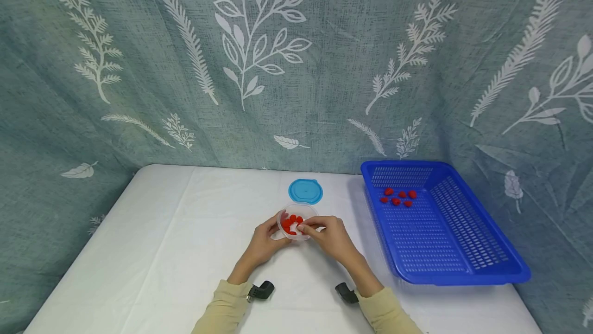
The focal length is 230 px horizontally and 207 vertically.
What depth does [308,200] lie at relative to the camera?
66.9cm

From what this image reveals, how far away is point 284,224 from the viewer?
1.907 ft

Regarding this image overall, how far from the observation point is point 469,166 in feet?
2.04

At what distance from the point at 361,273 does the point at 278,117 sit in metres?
0.41

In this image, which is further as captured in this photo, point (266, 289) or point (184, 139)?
point (184, 139)

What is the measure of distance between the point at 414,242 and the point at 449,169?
24.8 centimetres

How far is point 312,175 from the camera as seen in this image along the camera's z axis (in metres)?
0.73

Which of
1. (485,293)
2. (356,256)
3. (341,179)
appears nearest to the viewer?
(356,256)

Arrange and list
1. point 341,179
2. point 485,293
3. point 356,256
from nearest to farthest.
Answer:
point 356,256 → point 485,293 → point 341,179

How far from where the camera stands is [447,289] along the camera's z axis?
51.3 centimetres

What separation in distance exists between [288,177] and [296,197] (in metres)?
0.09

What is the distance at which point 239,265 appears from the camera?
1.572 ft

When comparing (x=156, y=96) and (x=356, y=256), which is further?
(x=156, y=96)

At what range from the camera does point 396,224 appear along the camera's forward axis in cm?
61.7

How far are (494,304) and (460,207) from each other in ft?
0.77

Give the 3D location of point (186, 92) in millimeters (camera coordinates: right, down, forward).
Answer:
(-232, -185, 515)

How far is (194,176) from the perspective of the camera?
2.344 feet

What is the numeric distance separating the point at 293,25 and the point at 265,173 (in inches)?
18.06

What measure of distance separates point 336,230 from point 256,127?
333 mm

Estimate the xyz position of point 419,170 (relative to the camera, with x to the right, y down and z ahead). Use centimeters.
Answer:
(38.0, 1.3, 66.9)

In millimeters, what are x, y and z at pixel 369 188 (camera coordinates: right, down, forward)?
(200, 62, 576)

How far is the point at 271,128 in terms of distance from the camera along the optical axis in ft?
1.89
